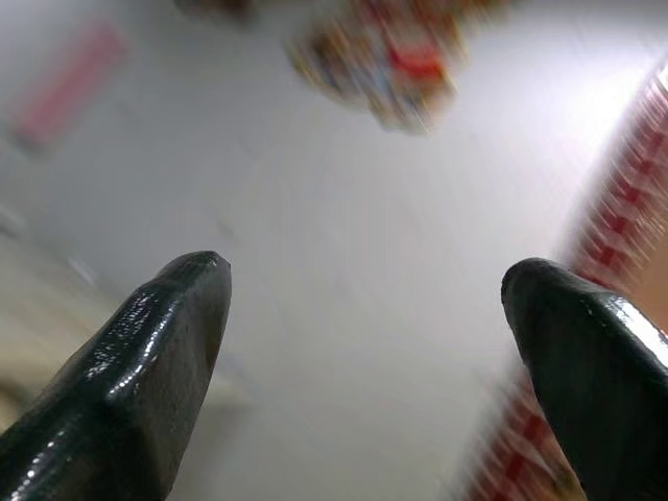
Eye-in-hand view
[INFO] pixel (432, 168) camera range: 83.8 cm.
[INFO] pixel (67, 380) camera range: 5.7 cm.
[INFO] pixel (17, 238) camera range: 85.5 cm.
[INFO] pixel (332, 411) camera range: 77.0 cm.
